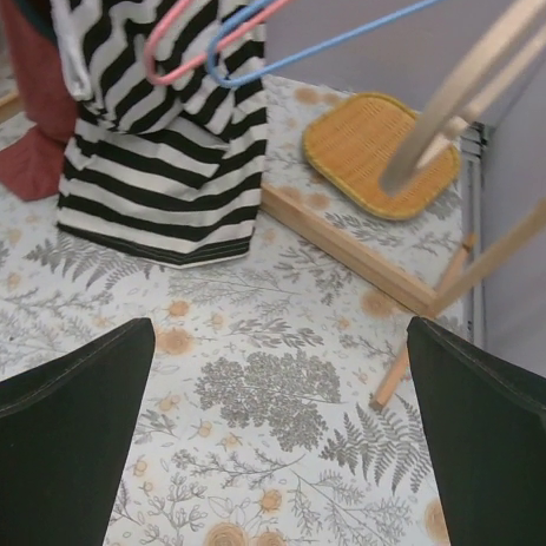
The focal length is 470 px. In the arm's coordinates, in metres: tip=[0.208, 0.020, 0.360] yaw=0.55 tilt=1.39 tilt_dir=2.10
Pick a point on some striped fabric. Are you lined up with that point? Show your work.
Striped fabric: at (160, 181)
Where the gripper would land if it went straight down: (232, 463)
Offset right in the image ≈ -0.103 m
Offset up in the image ≈ 0.293 m
Image right, in the arm's axes = (cos(yaw), sin(yaw)) = (cos(0.55), sin(0.55)) = (0.853, 0.523)
Image up, in the arm's axes = (-sin(yaw), cos(yaw)) = (-0.523, 0.853)
Move = offset right × image right + offset up × image up = -0.103 × (0.853, 0.523) + 0.293 × (-0.523, 0.853) = (-0.241, 0.196) m
New position = tip + move = (0.208, 0.020) + (-0.241, 0.196) = (-0.033, 0.216) m
Distance to move = √((-0.241)² + 0.196²) = 0.311 m
Lined up (within 0.02 m)? 0.311 ≥ 0.02, so no
